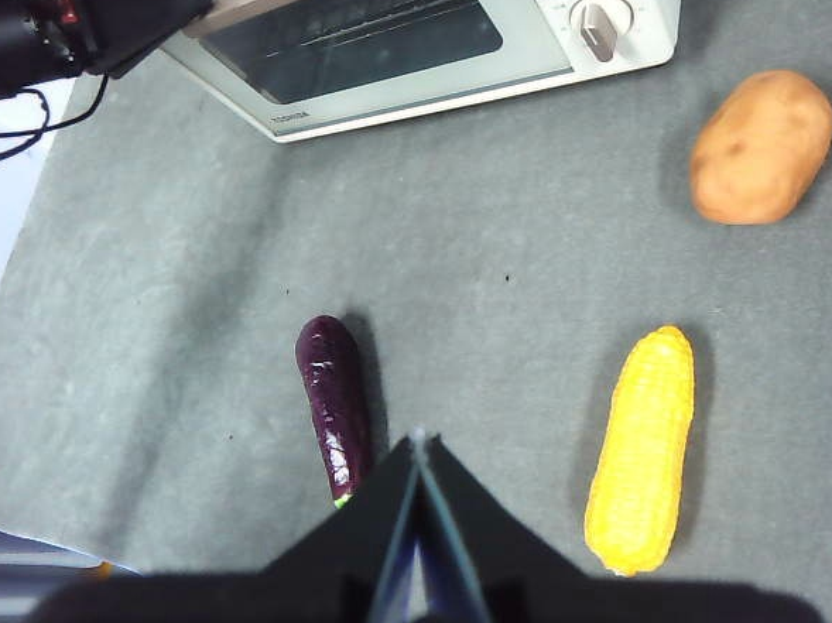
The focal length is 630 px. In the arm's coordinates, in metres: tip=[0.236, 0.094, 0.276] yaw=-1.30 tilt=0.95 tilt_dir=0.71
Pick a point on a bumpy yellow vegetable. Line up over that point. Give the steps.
Bumpy yellow vegetable: pixel (634, 492)
Where the gripper would land: (659, 564)
Offset right in the picture ≈ -0.004 m
Offset up in the picture ≈ 0.032 m
Picture right, in the arm's axes = (cos(yaw), sin(yaw)) = (cos(-1.30), sin(-1.30)) = (0.267, -0.964)
Picture up, in the arm's axes = (-sin(yaw), cos(yaw)) = (0.964, 0.267)
Move = offset right × picture right + offset up × picture up = -0.004 × (0.267, -0.964) + 0.032 × (0.964, 0.267) = (0.030, 0.012) m
New position = tip + move = (0.236, 0.094) + (0.030, 0.012) = (0.266, 0.106) m
Distance to move = √(0.030² + 0.012²) = 0.032 m
Lined up already (within 0.02 m)? 0.032 ≥ 0.02, so no
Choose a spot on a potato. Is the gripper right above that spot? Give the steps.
Potato: pixel (760, 151)
Where the gripper would land: (659, 564)
Offset right in the picture ≈ 0.087 m
Offset up in the picture ≈ 0.195 m
Picture right, in the arm's axes = (cos(yaw), sin(yaw)) = (cos(-1.30), sin(-1.30)) = (0.267, -0.964)
Picture up, in the arm's axes = (-sin(yaw), cos(yaw)) = (0.964, 0.267)
Move = offset right × picture right + offset up × picture up = 0.087 × (0.267, -0.964) + 0.195 × (0.964, 0.267) = (0.211, -0.032) m
New position = tip + move = (0.236, 0.094) + (0.211, -0.032) = (0.447, 0.062) m
Distance to move = √(0.211² + (-0.032)²) = 0.213 m
Lined up (within 0.02 m)? 0.213 ≥ 0.02, so no
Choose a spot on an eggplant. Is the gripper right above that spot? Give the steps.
Eggplant: pixel (327, 353)
Where the gripper would land: (659, 564)
Offset right in the picture ≈ -0.211 m
Offset up in the picture ≈ 0.152 m
Picture right, in the arm's axes = (cos(yaw), sin(yaw)) = (cos(-1.30), sin(-1.30)) = (0.267, -0.964)
Picture up, in the arm's axes = (-sin(yaw), cos(yaw)) = (0.964, 0.267)
Move = offset right × picture right + offset up × picture up = -0.211 × (0.267, -0.964) + 0.152 × (0.964, 0.267) = (0.090, 0.244) m
New position = tip + move = (0.236, 0.094) + (0.090, 0.244) = (0.326, 0.338) m
Distance to move = √(0.090² + 0.244²) = 0.260 m
Lined up (within 0.02 m)? 0.260 ≥ 0.02, so no
